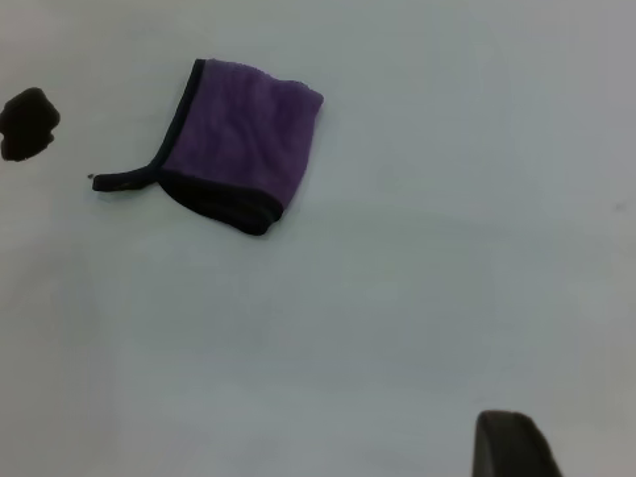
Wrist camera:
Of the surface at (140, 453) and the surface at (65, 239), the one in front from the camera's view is the surface at (140, 453).
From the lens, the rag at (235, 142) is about 58.9 cm away.
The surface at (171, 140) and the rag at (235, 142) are 4.7 cm apart.
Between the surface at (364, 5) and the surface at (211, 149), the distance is 19.5 cm.
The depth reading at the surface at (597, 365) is 51.7 cm.
